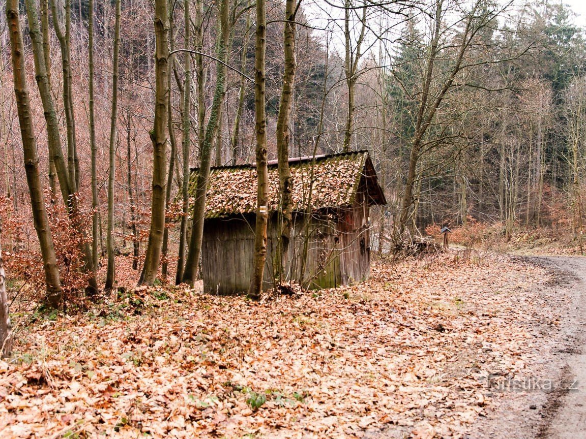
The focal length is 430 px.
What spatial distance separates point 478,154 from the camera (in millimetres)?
31994

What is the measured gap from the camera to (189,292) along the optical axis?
31.7 feet

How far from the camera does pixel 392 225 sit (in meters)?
19.8

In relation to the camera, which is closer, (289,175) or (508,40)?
(289,175)

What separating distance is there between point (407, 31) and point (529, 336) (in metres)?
6.67

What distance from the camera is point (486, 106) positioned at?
50.5ft

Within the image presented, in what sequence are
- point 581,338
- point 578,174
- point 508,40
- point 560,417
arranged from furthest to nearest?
point 578,174, point 508,40, point 581,338, point 560,417

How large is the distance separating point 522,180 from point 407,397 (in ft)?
128

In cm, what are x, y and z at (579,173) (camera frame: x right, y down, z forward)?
(2171, -348, 3162)

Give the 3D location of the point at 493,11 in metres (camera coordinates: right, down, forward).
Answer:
(7.56, -7.86, 15.87)

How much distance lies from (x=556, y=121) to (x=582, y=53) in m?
5.45

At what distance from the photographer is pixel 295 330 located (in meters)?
7.21

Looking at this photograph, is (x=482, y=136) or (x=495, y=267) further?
(x=482, y=136)

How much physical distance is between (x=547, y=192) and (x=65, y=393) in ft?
133

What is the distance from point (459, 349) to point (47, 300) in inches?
275

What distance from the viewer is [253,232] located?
13187 mm

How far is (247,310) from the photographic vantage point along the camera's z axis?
8.41 meters

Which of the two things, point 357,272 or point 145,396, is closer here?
point 145,396

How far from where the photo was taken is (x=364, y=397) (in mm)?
4800

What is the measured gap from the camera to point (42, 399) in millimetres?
3953

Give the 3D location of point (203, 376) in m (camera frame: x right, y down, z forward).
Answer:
(-1.07, 1.88, 5.15)

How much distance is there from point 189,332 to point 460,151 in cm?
1347

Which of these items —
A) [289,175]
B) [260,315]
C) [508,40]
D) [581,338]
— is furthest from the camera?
[508,40]
